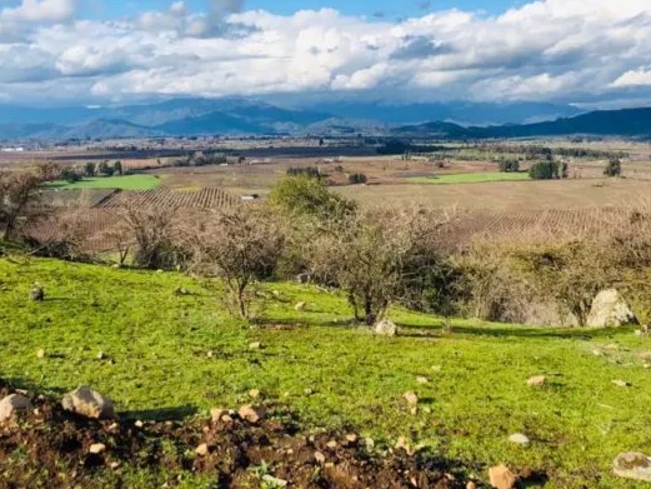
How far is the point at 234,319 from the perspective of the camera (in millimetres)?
21436

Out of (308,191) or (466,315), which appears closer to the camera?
(466,315)

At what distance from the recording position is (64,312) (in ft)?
65.9

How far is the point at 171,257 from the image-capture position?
170ft

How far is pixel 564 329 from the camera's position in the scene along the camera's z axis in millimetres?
28995

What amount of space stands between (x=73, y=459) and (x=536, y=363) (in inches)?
535

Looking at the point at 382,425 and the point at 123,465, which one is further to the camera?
the point at 382,425

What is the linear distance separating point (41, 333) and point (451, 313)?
30271 mm

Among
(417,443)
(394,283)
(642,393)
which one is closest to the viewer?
(417,443)

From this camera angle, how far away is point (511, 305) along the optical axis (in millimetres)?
44540

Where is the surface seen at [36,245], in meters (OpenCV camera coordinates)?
(-24.09, 0.11, 46.04)

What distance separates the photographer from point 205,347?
56.7 ft

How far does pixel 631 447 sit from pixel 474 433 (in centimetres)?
285

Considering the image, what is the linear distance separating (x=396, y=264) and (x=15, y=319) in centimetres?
1337

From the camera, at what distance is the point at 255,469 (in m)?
8.95

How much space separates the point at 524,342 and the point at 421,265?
5.32 meters

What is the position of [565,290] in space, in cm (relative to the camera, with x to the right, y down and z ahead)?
(1477, 284, 3540)

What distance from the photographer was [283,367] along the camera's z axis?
15.1 m

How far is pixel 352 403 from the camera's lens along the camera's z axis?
1254 cm

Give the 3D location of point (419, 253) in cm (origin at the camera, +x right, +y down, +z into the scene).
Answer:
(354, 33, 2155)

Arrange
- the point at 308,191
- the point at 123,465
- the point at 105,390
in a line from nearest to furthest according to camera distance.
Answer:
the point at 123,465, the point at 105,390, the point at 308,191

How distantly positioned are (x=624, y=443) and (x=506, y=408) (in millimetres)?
2431

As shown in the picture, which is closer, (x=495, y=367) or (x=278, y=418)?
(x=278, y=418)
